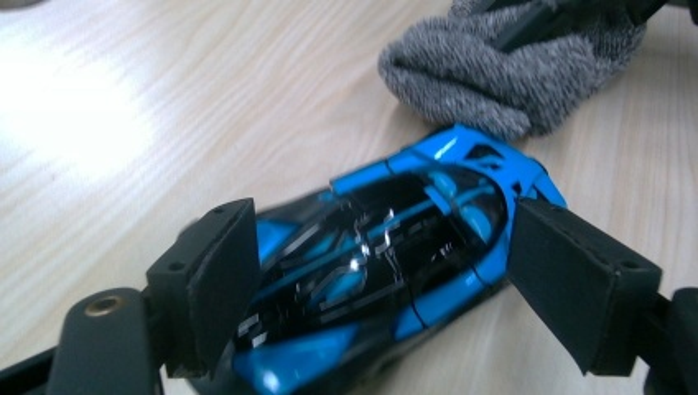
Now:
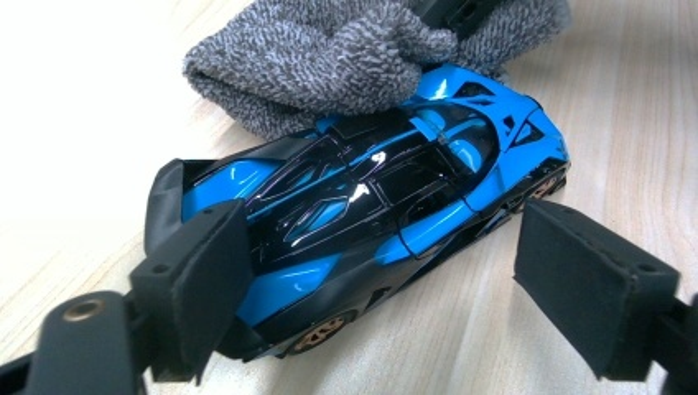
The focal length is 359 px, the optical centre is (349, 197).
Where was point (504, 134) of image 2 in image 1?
[512, 200]
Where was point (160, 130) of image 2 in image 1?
[176, 173]
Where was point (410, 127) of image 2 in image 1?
[425, 197]
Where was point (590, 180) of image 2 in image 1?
hidden
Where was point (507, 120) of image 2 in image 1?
[515, 186]
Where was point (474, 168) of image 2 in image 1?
[484, 238]
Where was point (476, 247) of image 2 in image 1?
[482, 311]
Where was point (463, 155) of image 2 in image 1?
[473, 224]
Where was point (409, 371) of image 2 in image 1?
out of view
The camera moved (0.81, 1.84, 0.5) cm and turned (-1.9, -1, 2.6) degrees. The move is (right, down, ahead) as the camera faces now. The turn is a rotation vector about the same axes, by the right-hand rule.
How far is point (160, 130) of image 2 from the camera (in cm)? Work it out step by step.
Same point in image 1: (176, 173)
Lens distortion: small
Without the rotation = (176, 173) rotated by (1.9, 1, -2.6) degrees = (182, 169)
Parallax in y = 169 - 130 = 39 px
Pixels from centre = 169 - 197 = -28 px
Depth = (focal length · move down - pixels from centre · move ahead) / parallax = (359 · 1.84 - (-28) · 0.5) / 39 = (660.56 - (-14)) / 39 = 674.56 / 39 = 17.3 cm
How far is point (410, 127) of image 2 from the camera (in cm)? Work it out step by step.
Same point in image 1: (425, 197)
Lens distortion: small
Without the rotation = (425, 197) rotated by (1.9, 1, -2.6) degrees = (431, 181)
Parallax in y = 181 - 127 = 54 px
Pixels from centre = 181 - 197 = -16 px
Depth = (focal length · move down - pixels from centre · move ahead) / parallax = (359 · 1.84 - (-16) · 0.5) / 54 = (660.56 - (-8)) / 54 = 668.56 / 54 = 12.4 cm
